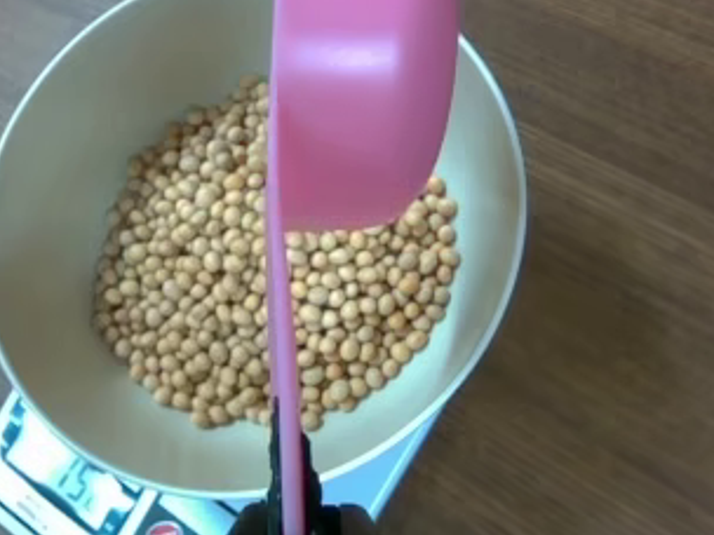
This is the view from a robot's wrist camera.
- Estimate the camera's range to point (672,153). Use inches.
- around 12.3in
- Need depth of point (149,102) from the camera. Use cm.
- around 27.8cm
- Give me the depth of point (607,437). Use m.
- around 0.287m
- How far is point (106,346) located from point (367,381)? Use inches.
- around 3.7in
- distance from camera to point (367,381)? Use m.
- around 0.259m
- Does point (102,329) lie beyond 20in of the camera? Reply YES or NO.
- NO
